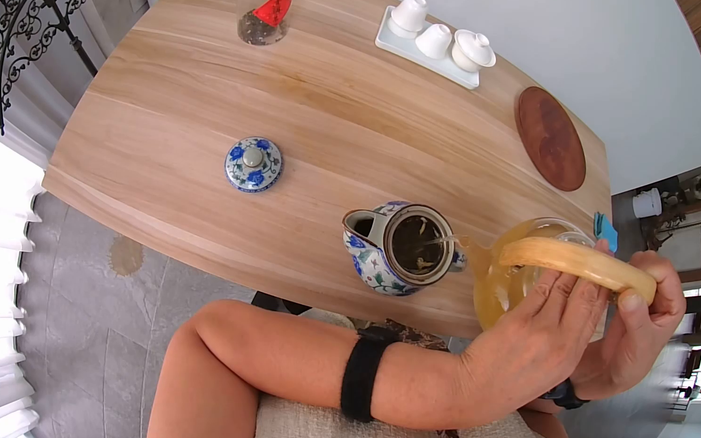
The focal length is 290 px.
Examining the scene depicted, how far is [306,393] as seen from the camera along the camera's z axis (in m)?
0.172

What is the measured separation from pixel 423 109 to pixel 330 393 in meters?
0.411

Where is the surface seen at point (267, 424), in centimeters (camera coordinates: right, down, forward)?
(-6.2, 15.2, 16.7)

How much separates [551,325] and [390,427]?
0.135 meters

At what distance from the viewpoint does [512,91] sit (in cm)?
50.4

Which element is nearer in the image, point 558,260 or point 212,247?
point 558,260

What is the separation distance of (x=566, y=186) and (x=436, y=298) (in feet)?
1.255

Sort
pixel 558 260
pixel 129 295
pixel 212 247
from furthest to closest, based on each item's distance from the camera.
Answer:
pixel 129 295 → pixel 212 247 → pixel 558 260

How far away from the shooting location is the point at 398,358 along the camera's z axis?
17.2cm

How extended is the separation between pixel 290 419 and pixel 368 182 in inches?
11.58

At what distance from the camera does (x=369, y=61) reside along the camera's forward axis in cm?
41.9

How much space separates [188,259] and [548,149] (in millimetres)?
657

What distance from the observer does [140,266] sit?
857 mm

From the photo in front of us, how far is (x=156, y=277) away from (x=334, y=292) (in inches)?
35.19

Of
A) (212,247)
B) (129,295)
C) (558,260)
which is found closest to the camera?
(558,260)

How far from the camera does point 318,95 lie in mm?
384

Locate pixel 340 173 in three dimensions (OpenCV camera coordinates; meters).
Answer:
(-0.013, -0.059, 0.373)

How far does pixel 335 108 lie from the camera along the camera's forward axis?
0.388m

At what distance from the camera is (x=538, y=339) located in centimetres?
13.9

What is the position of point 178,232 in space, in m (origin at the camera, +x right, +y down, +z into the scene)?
(-0.209, 0.018, 0.307)

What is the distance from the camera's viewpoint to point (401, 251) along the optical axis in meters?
0.313
